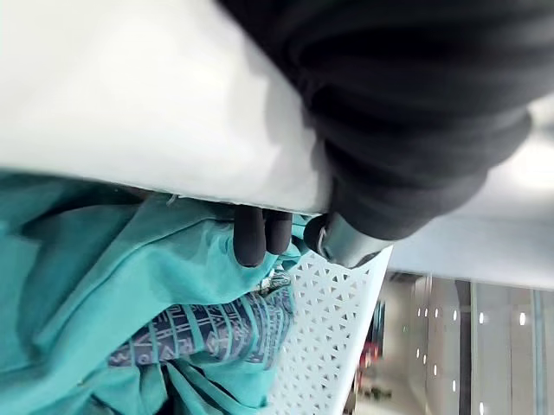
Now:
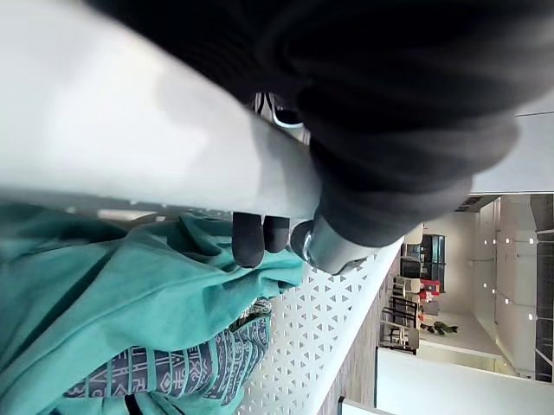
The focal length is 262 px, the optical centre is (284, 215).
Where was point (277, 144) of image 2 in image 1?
moved
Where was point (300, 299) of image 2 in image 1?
hidden
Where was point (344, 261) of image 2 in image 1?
on the gripper
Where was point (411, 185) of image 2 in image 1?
on the gripper
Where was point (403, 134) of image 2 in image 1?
on the gripper
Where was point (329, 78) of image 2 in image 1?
on the gripper
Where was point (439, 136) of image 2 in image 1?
on the gripper
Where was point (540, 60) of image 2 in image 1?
on the gripper
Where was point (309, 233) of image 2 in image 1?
on the gripper
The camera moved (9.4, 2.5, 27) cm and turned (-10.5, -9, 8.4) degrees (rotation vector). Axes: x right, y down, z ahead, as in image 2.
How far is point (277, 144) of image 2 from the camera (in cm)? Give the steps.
Match in image 1: it moved, so can't triangulate
Depth ≈ 6.8 cm
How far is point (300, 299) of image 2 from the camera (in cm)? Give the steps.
Match in image 1: hidden, so can't triangulate
Depth ≈ 23.5 cm
